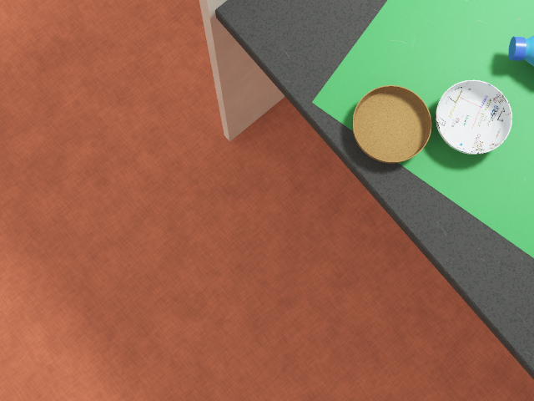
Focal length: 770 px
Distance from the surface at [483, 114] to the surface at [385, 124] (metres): 0.13 meters
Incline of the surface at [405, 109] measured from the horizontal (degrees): 0 deg
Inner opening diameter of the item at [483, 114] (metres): 0.09 meters
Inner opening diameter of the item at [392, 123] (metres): 0.10 meters
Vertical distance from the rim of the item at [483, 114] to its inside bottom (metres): 0.03 meters
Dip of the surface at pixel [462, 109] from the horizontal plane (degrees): 0 deg
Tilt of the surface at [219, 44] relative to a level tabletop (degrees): 90 deg
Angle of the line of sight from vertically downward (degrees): 9 deg
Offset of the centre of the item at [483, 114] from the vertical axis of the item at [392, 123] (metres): 0.10 meters
